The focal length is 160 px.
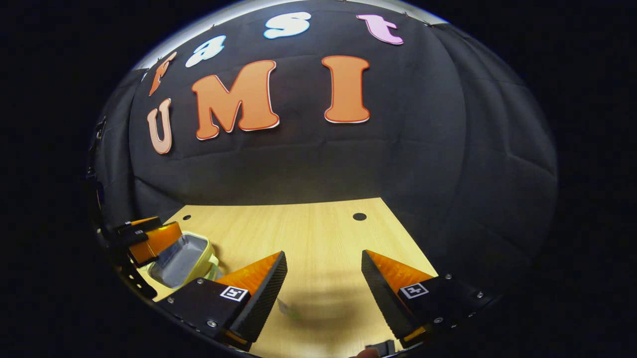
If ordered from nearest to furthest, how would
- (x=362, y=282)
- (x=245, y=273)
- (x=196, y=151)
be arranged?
(x=245, y=273) < (x=362, y=282) < (x=196, y=151)

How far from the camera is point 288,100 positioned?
44.9cm

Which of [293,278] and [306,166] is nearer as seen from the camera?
[293,278]

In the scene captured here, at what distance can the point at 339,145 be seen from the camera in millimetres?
551

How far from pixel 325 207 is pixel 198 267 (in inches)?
21.25

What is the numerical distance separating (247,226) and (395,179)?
0.653m

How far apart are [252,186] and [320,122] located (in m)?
0.397

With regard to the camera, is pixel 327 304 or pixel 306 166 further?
pixel 306 166

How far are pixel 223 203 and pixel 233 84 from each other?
0.594m

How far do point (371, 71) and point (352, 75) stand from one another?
0.241ft

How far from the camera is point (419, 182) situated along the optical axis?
0.630m

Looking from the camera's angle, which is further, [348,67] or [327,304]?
[348,67]

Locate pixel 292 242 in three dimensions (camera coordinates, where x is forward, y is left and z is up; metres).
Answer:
(0.473, 0.084, -0.212)

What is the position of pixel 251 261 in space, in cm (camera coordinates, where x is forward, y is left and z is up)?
(38.9, 19.8, -26.1)

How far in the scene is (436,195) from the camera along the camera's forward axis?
537 millimetres

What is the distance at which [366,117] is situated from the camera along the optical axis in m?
0.495

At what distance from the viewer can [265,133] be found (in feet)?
1.662

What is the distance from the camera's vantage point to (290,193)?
0.652m

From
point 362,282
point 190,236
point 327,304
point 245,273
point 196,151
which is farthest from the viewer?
point 196,151

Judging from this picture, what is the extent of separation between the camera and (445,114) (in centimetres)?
41.5

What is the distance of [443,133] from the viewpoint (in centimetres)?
45.3

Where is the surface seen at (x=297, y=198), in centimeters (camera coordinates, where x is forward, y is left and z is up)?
(66.5, 8.9, -6.9)

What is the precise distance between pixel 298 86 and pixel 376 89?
268mm
